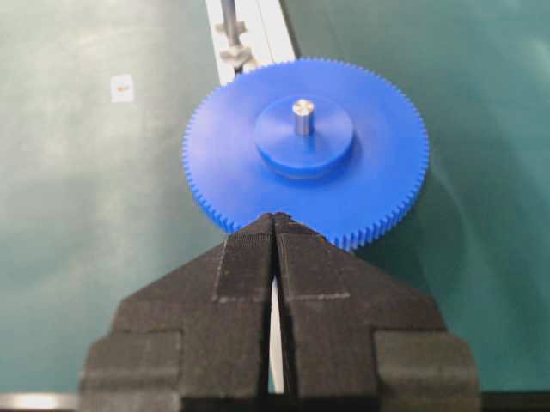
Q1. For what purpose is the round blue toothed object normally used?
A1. Transmitting rotational motion

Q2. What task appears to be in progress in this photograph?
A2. Assembling or handling a gear

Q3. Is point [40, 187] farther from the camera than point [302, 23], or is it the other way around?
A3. Point [302, 23]

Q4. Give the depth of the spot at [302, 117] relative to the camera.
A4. 30.0 centimetres

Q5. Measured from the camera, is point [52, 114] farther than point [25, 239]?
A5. Yes

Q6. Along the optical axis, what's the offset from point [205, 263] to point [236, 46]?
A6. 29.8 centimetres

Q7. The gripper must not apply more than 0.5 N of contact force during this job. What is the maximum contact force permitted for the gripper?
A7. 0.5 N

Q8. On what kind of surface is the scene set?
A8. The scene is set on a smooth, dark green surface.

